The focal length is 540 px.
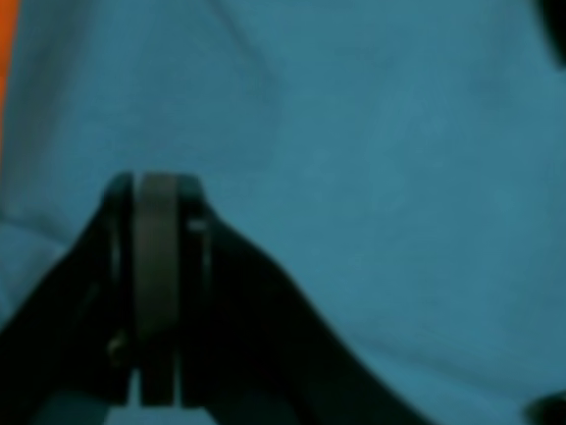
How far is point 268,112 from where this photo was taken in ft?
0.723

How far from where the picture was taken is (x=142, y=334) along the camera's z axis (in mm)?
91

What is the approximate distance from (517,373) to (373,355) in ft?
0.208

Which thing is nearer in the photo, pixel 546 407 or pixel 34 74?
pixel 34 74

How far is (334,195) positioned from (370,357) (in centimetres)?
6.6

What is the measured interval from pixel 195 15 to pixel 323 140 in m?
0.071

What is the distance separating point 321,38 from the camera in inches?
9.07

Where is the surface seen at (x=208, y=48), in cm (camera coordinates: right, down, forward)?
(-3.0, -6.5, 21.5)

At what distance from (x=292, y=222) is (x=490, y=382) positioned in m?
0.105

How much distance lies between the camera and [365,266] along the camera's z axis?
0.227 metres

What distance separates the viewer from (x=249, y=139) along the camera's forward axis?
21.7 centimetres

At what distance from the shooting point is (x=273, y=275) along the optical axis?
8.6 centimetres

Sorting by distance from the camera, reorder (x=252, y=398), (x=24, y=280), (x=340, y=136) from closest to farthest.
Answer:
(x=252, y=398)
(x=24, y=280)
(x=340, y=136)

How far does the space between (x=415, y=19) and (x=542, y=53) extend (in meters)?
0.059

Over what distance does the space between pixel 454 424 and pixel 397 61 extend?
150 millimetres

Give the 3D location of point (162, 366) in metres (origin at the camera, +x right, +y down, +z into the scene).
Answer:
(-0.021, 0.027, 0.092)

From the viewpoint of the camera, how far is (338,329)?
22.1 centimetres

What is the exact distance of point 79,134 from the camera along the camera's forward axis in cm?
19.6

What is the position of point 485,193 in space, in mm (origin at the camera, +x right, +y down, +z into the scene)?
(81, -7, 246)

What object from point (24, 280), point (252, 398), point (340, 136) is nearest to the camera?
point (252, 398)

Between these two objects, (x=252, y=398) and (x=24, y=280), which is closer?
(x=252, y=398)

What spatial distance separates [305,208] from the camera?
22.1 cm

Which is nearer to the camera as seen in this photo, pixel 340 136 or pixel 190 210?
pixel 190 210
